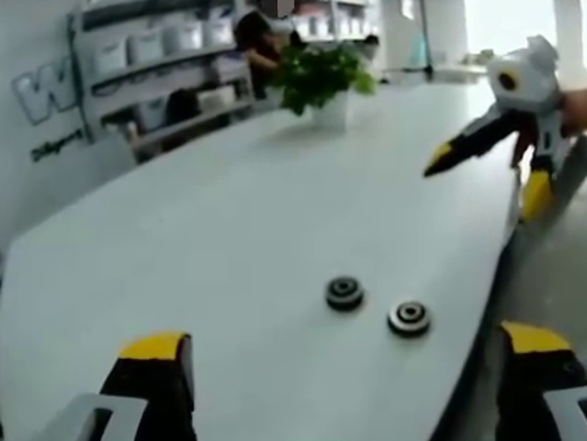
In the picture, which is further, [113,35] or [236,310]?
[113,35]

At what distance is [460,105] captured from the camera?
1.031m

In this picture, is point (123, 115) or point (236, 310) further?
point (123, 115)

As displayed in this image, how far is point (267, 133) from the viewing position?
1.081m

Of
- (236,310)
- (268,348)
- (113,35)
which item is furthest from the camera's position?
(113,35)

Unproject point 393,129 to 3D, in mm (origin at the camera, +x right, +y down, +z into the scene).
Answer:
(310, -285, 859)

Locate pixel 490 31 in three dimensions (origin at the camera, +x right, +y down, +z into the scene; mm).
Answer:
(3053, -3028, 3260)

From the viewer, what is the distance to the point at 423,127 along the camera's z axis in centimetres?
82.8

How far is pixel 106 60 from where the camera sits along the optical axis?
1.569 m

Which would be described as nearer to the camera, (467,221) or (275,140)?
(467,221)

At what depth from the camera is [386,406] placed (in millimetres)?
209

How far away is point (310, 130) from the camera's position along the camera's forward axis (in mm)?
997

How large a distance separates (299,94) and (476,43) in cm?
461.3

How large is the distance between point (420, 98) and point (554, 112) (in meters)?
1.208

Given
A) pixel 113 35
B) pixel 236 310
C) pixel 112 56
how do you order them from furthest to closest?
pixel 113 35 → pixel 112 56 → pixel 236 310

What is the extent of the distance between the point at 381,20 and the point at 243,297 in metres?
5.091

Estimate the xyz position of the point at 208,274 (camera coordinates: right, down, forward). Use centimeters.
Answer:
(-12.6, 7.9, 42.0)

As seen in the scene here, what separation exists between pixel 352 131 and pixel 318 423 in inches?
33.15

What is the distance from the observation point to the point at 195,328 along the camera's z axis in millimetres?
331

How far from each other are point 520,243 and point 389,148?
1.562 ft

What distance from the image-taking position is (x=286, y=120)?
47.85 inches

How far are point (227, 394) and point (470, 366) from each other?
23.9 cm

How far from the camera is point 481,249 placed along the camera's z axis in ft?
1.107
